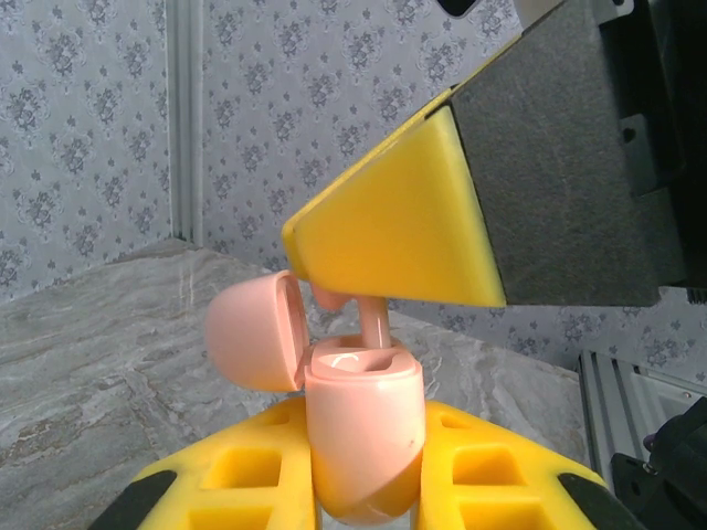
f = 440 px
### Which one's further back, point (610,102) or point (285,141)?
point (285,141)

### Is point (512,18) out past 300 mm from the camera? Write 1 for yes and 0 for no.
1

### Now find how far the pink charging case at (362,403) is from point (512,18).
around 619 mm

### I'm wondering how far point (82,162) is from point (610,102).
around 709 mm

### What is the direct line distance between point (255,362) and point (285,141)?
around 687 mm

### How far apart, point to point, are point (430,412) and point (446,243)?
around 32 mm

### Looking at this photo, what's the depth of the pink charging case at (362,403)?
around 65 mm

